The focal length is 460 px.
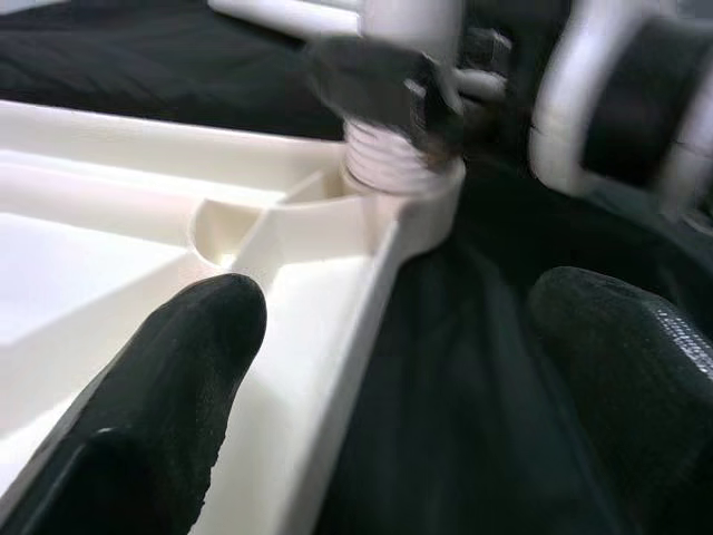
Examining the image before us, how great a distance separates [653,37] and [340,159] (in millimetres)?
135

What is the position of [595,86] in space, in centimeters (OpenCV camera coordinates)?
(6.5, -5.0, 12.6)

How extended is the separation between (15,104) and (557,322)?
305 millimetres

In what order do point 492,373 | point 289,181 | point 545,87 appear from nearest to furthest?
1. point 545,87
2. point 492,373
3. point 289,181

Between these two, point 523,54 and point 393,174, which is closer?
point 523,54

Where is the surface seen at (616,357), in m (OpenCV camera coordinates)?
(0.041, 0.015, 0.072)

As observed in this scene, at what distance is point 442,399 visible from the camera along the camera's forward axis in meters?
0.170

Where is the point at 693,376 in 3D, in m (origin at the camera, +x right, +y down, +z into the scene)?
(0.044, 0.015, 0.060)

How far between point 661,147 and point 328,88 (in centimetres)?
11.3

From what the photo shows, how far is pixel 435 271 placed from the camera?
0.705ft

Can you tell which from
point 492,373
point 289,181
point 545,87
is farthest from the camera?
point 289,181

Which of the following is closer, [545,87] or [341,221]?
[545,87]

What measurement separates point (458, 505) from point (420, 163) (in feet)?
0.419

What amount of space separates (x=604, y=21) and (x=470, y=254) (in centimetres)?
11.5

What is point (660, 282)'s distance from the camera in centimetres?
20.4

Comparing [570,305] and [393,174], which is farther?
[393,174]

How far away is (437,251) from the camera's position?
0.730 feet

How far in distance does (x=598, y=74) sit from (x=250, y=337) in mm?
116

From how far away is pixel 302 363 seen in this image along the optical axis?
158mm

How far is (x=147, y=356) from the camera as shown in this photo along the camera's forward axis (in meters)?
0.065

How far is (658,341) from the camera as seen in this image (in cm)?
6.6

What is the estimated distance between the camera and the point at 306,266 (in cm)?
19.8

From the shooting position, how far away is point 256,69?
36.5cm
